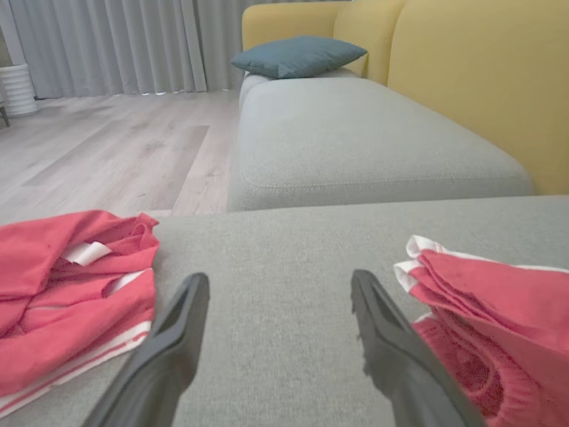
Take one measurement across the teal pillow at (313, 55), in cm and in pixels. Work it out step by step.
Actual span: about 64.6 cm
Edges: (231, 60), (365, 53)
Apparent span = sqrt((365 - 231)^2 + (60 - 53)^2) = 134 px
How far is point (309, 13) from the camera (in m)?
2.481
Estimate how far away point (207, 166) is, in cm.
170.1
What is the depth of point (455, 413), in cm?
6.2
